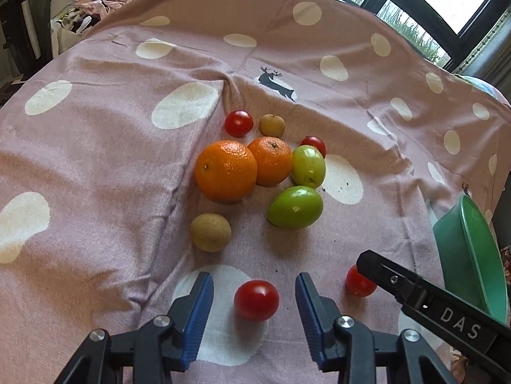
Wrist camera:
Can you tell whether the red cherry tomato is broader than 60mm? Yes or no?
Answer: No
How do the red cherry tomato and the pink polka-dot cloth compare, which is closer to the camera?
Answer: The red cherry tomato
